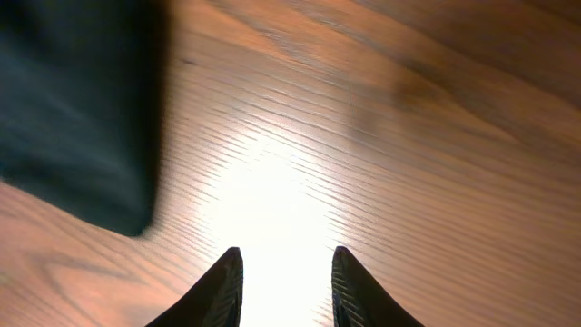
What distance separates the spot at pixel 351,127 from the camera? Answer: 14.6 centimeters from the camera.
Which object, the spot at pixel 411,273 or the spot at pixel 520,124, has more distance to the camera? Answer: The spot at pixel 411,273 is more distant.
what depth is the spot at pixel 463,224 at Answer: It's roughly 14.5 centimeters from the lens.
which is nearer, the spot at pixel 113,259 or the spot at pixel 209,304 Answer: Going with the spot at pixel 209,304.
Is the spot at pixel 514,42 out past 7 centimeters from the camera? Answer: yes
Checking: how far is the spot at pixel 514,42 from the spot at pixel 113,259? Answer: About 27.3 centimeters.
